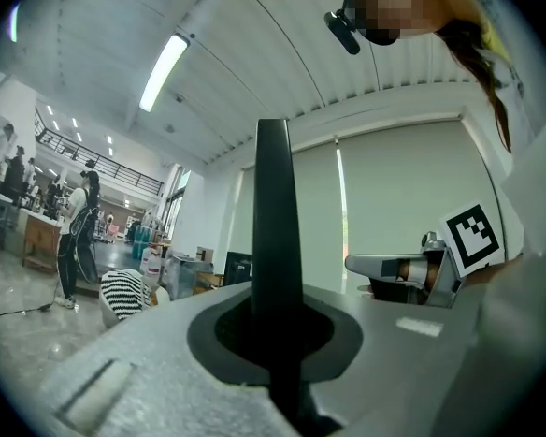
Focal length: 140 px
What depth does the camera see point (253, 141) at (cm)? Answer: Approx. 217.8 centimetres.
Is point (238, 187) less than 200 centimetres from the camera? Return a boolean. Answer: False
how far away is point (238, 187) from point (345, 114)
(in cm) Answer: Approx. 202.4 centimetres.
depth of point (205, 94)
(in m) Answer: Approx. 1.351 metres.
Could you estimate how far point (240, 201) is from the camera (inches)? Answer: Approx. 94.5 inches.
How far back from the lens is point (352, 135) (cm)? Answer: Approx. 151.2 centimetres.
